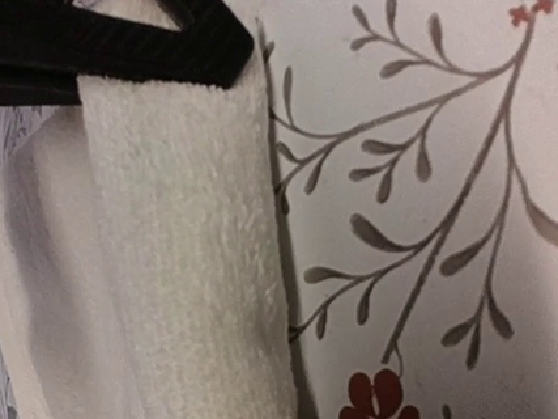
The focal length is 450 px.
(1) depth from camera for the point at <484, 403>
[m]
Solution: That's 0.068m.
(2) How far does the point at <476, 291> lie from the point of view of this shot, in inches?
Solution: The depth is 2.8in.
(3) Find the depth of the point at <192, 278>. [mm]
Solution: It's 80mm away.
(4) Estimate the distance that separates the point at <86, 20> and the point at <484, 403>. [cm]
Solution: ~10.4cm
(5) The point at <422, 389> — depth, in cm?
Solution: Looks like 7.6cm.
